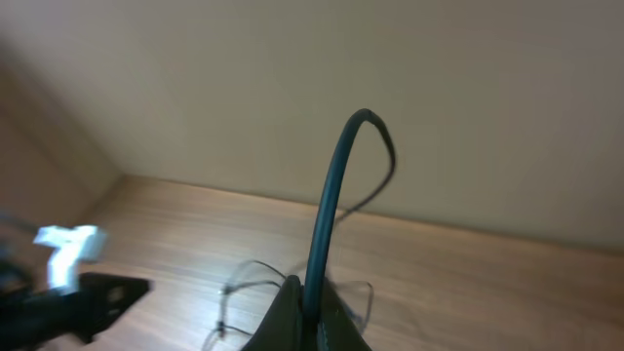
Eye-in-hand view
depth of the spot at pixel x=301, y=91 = 21.3 in
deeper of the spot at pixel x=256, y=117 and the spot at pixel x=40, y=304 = the spot at pixel x=256, y=117
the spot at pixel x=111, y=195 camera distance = 38.3 in
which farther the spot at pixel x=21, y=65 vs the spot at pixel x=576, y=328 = the spot at pixel x=21, y=65
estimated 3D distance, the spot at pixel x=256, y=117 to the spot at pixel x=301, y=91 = 5.0 in
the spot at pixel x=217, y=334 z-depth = 23.8 in
